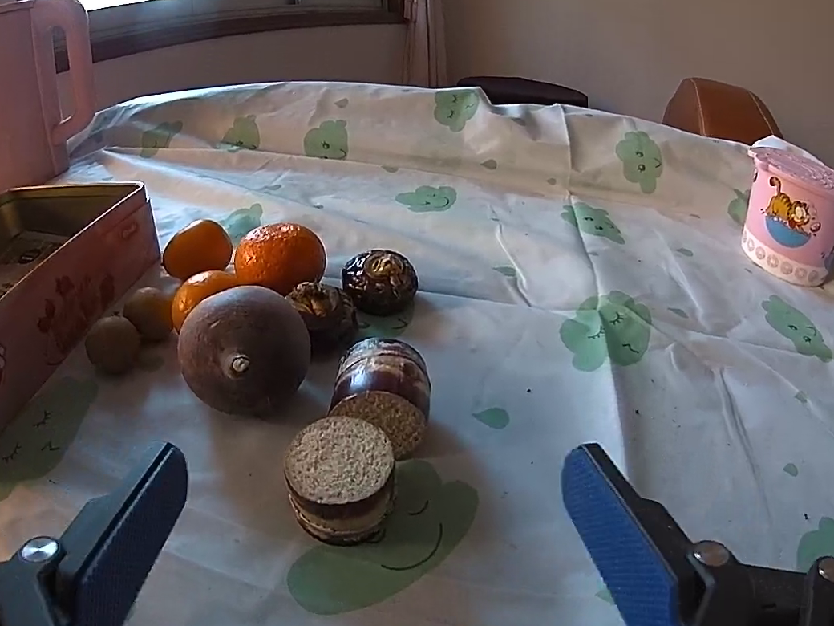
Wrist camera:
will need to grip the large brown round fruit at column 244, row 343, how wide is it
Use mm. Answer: 48 mm
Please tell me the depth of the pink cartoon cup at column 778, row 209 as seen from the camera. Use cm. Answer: 26.4 cm
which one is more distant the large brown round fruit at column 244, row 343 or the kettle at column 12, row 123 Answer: the kettle
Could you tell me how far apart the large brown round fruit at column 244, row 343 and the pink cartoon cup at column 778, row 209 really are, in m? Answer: 0.366 m
